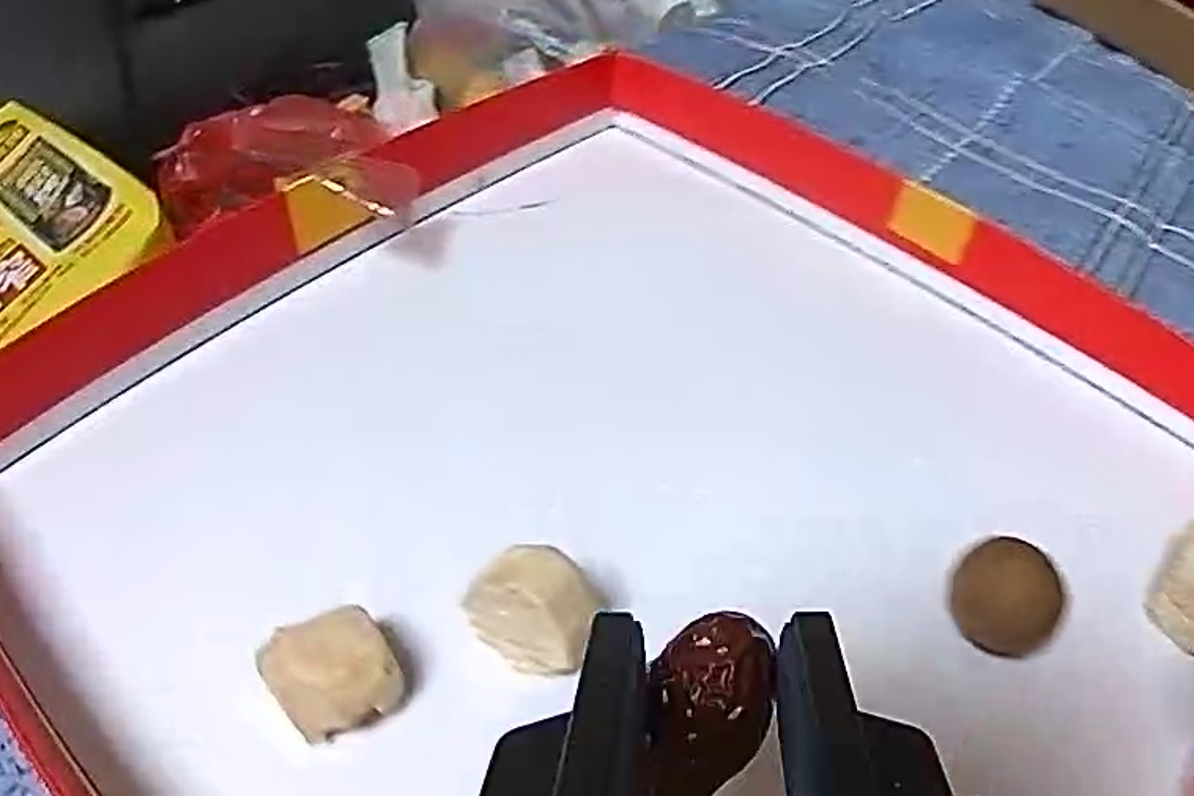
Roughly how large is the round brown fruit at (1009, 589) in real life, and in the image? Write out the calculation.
Physical size ≈ 2.4 cm
Edges: (980, 649), (1032, 544)
Apparent size = sqrt((1032 - 980)^2 + (649 - 544)^2) = 117 px
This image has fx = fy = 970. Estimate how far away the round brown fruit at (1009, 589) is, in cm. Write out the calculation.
Depth = focal length * physical size / apparent size = 970 * 2.4 / 117 = 19.9 cm
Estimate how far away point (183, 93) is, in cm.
87.6
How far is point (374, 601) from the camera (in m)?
0.189
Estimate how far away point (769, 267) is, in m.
0.288
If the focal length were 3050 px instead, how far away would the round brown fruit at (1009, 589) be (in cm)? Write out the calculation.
Depth = focal length * physical size / apparent size = 3050 * 2.4 / 117 = 62.6 cm
